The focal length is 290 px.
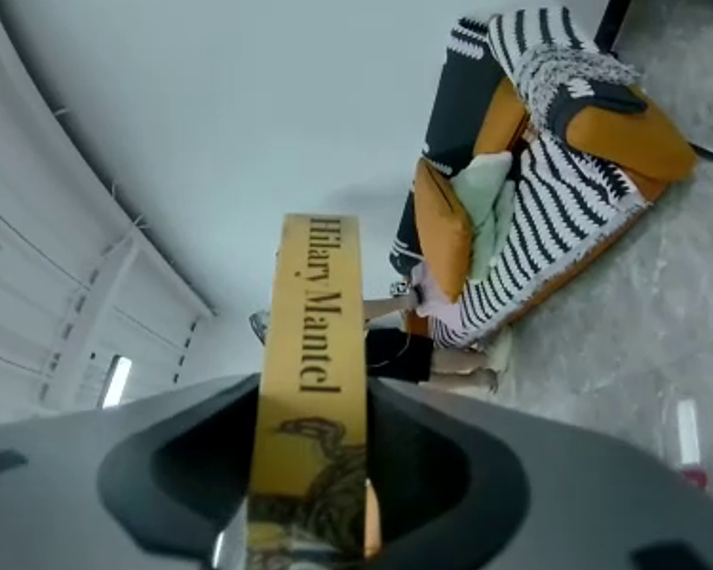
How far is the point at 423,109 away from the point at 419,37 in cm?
30.2

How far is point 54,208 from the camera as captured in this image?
4.173 ft

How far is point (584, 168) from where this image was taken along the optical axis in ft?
1.906

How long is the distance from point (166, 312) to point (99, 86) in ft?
8.265

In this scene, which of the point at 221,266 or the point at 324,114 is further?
the point at 221,266

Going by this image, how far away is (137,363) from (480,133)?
337.6cm

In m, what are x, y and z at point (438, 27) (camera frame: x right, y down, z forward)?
(0.314, -0.876, 0.765)

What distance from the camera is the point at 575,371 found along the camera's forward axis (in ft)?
3.402

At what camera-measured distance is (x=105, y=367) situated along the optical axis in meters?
1.974

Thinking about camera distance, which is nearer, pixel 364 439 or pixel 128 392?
pixel 364 439

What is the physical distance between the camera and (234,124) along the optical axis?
1.185 metres

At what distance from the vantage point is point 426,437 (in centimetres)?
7.9

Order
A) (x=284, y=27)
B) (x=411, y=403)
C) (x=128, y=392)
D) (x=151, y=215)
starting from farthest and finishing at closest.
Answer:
(x=128, y=392) → (x=151, y=215) → (x=284, y=27) → (x=411, y=403)

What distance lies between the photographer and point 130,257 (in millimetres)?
1931

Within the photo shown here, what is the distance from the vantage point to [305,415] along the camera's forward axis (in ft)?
0.333

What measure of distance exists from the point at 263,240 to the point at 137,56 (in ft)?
4.767

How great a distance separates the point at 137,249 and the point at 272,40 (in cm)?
203.5

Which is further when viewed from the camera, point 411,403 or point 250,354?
point 250,354

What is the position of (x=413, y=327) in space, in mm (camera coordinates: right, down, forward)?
(338, 256, 1725)

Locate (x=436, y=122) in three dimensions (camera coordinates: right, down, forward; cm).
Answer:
(34.7, -66.2, 107.5)

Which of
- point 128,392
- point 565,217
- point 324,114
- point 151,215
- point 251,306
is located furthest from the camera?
point 251,306

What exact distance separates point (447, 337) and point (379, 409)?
1559 millimetres

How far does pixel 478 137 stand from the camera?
1.008m
